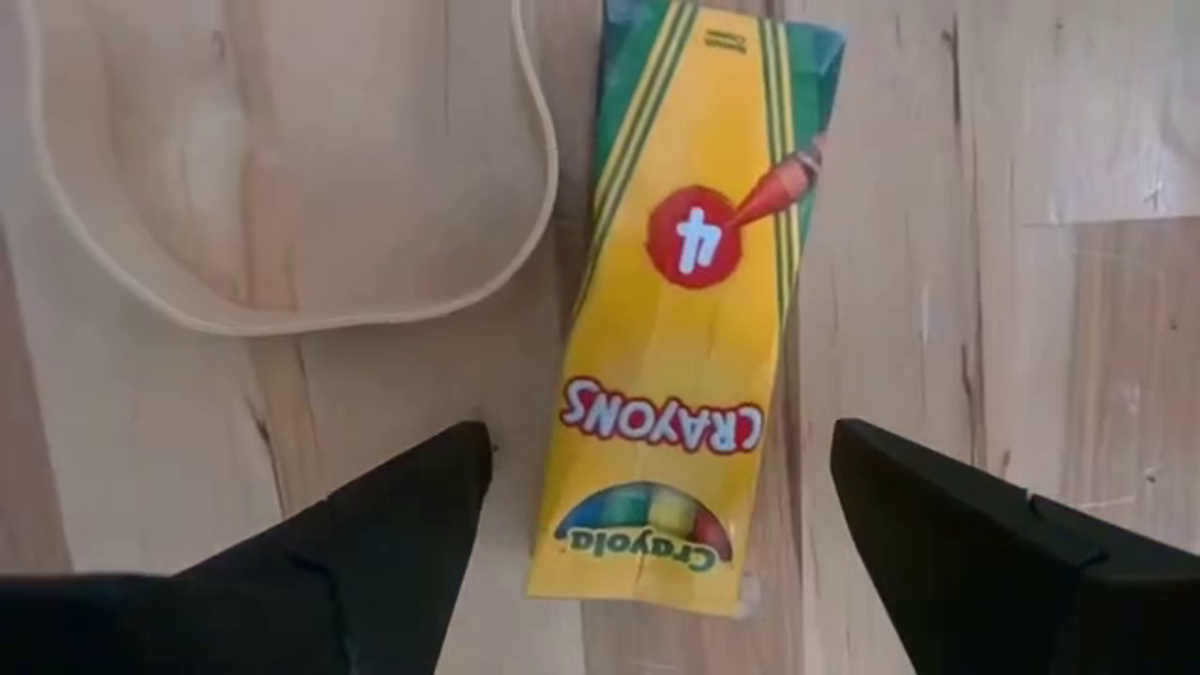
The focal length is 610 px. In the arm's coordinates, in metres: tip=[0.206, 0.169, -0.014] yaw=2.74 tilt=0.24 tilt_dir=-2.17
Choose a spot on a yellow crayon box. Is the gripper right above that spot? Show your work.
Yellow crayon box: at (681, 302)
Where the gripper would land: (672, 439)
Error right in the picture ~ -0.002 m
Error up in the picture ~ 0.025 m
Picture right, in the arm's axes = (cos(yaw), sin(yaw)) = (cos(2.74), sin(2.74)) = (-0.920, 0.391)
Picture up, in the arm's axes = (-sin(yaw), cos(yaw)) = (-0.391, -0.920)
Move = error right * picture right + error up * picture up = -0.002 * (-0.920, 0.391) + 0.025 * (-0.391, -0.920) = (-0.008, -0.024) m
Target = tip + move = (0.206, 0.169) + (-0.008, -0.024) = (0.198, 0.145) m
Length of the move = sqrt((-0.008)**2 + (-0.024)**2) = 0.025 m
Lined up (within 0.02 m)? 0.025 >= 0.02, so no
